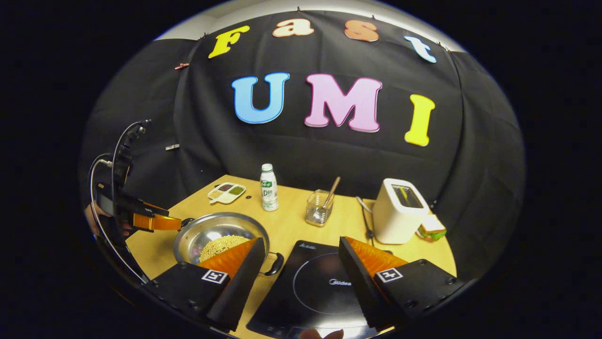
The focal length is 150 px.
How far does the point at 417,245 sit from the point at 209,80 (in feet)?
4.51

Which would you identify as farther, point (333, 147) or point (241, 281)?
point (333, 147)

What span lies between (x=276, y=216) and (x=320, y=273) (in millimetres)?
324

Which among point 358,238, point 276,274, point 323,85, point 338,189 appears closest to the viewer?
point 276,274

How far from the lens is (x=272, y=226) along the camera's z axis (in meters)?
0.50

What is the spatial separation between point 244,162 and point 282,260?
0.71m

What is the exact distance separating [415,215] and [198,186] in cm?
121.3

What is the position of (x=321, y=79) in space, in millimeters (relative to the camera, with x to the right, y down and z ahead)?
(100, -559, 658)

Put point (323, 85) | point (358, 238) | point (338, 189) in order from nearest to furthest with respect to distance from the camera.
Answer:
point (358, 238) < point (323, 85) < point (338, 189)

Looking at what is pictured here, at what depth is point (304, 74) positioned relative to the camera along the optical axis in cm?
66.0

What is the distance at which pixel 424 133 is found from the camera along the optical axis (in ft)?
2.06

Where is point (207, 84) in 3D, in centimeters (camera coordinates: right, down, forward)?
(-58.5, -62.3, 64.3)

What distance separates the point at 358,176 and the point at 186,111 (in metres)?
1.16

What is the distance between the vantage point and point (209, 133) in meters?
0.76

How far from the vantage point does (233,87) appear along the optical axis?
26.73 inches

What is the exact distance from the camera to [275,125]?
78.5 cm

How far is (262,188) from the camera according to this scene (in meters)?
0.55

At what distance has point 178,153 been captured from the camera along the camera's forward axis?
2.571 feet

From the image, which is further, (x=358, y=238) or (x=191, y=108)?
(x=191, y=108)

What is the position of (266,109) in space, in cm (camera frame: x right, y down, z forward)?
(-19.4, -39.0, 74.6)

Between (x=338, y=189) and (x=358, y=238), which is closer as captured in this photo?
(x=358, y=238)

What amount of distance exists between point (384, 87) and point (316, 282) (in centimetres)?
95.3

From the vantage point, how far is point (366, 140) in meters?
0.72
